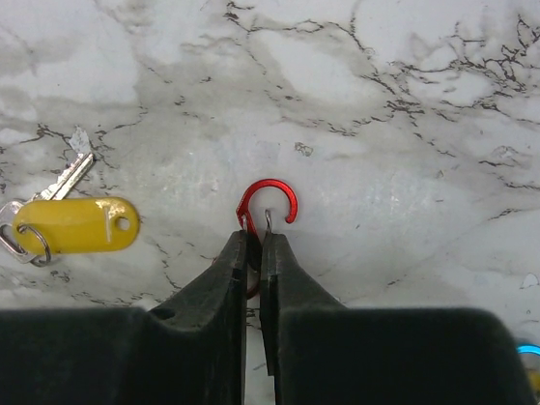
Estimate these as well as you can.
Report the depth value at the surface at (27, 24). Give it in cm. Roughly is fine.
The camera is 15 centimeters from the surface at (27, 24).
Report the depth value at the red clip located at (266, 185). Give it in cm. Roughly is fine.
The camera is 15 centimeters from the red clip located at (266, 185).
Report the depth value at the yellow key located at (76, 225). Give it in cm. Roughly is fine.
The camera is 15 centimeters from the yellow key located at (76, 225).
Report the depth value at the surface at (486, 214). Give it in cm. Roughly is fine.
The camera is 15 centimeters from the surface at (486, 214).
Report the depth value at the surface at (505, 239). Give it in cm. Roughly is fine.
The camera is 15 centimeters from the surface at (505, 239).
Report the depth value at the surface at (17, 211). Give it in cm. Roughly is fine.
The camera is 16 centimeters from the surface at (17, 211).
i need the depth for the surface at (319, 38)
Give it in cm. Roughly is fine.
15 centimeters, roughly.
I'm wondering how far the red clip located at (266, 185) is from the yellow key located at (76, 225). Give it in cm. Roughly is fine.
Looks like 8 centimeters.
